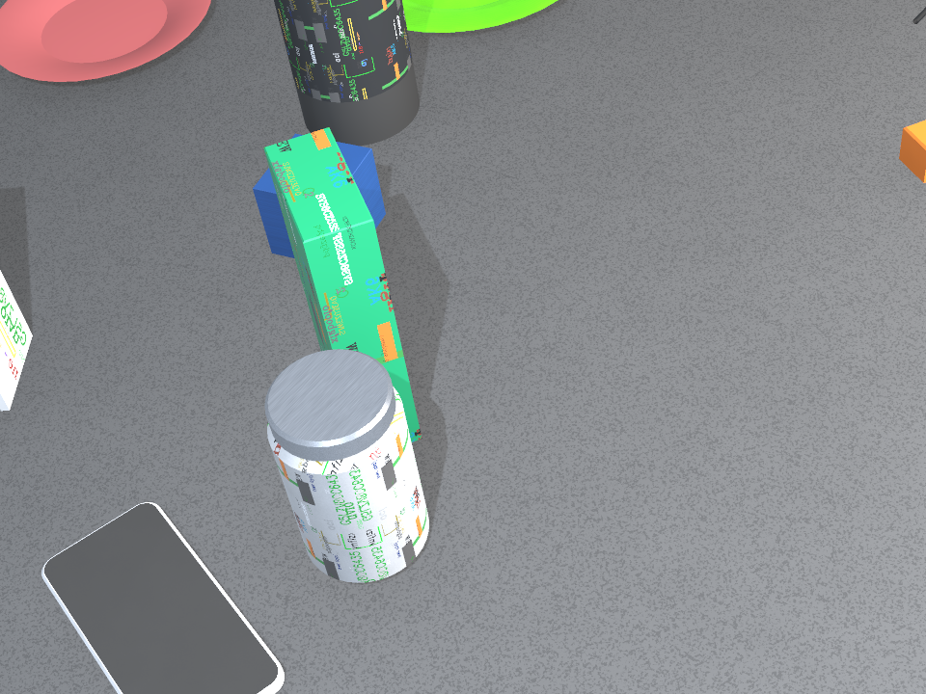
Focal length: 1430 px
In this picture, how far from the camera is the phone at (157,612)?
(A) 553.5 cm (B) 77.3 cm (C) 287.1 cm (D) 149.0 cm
(B) 77.3 cm
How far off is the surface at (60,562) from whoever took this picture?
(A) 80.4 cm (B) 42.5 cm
(A) 80.4 cm
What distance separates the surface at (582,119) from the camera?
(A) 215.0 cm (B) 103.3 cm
(B) 103.3 cm
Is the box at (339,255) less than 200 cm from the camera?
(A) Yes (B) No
(A) Yes
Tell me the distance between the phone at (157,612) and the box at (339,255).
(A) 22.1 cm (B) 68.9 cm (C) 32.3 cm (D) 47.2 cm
(A) 22.1 cm
